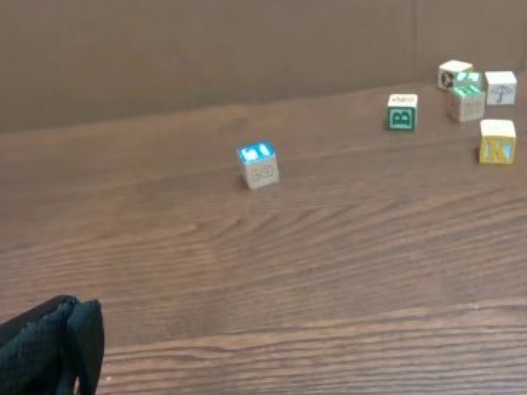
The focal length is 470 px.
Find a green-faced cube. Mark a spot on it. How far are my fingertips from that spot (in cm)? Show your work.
Where the fingertips would meet: at (305, 324), depth ≈ 9.5 cm
Green-faced cube: at (466, 96), depth ≈ 50.0 cm
Ahead = object depth − fingertip depth = 50.0 − 9.5 = 40.5 cm
Right of the fingertips ≈ 16.9 cm
Down from the fingertips ≈ -10.3 cm
Distance = √(ahead² + right² + down²) = √(40.5² + 16.9² + (-10.3)²) = 45.1 cm
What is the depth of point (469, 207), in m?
0.39
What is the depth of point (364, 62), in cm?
61.8
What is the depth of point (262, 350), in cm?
28.6
